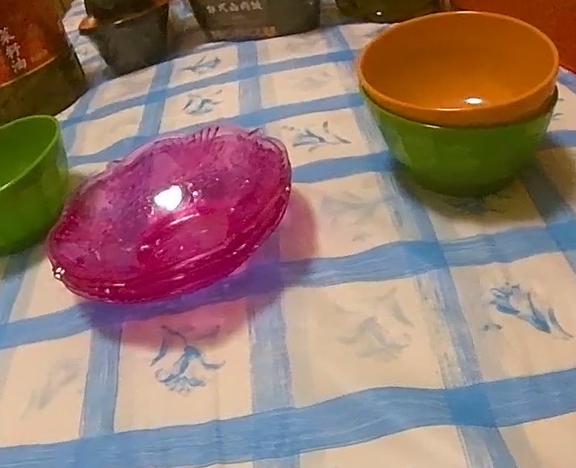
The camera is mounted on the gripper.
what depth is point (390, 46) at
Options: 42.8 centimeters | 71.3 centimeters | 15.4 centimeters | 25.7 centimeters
42.8 centimeters
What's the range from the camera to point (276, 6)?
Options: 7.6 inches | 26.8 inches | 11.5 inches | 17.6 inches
26.8 inches
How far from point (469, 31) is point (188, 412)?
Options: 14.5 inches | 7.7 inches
14.5 inches
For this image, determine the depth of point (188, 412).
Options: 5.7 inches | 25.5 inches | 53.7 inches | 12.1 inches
12.1 inches
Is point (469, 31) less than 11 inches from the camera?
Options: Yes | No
No
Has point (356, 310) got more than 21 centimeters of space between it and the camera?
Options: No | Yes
Yes
